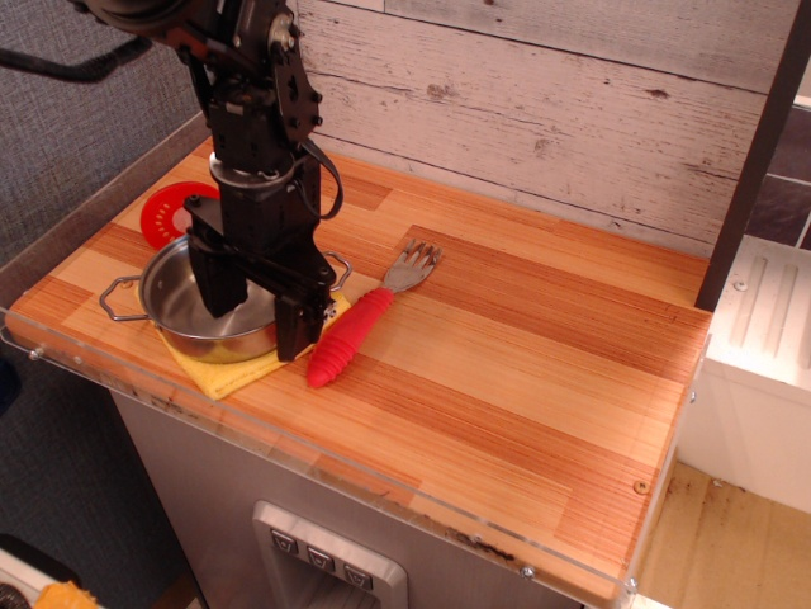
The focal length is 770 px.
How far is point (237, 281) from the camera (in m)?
0.445
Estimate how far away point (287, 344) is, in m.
0.408
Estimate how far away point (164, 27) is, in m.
0.248
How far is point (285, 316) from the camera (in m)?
0.393
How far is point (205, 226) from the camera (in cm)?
41.7
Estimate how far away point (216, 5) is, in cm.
27.7
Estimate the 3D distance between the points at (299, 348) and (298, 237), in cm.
6.4
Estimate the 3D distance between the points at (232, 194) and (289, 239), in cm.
4.0
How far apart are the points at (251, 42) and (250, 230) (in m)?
0.105
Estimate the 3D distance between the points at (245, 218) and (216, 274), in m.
0.063
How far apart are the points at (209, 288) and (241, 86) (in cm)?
12.4
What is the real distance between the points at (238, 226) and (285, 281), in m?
0.038
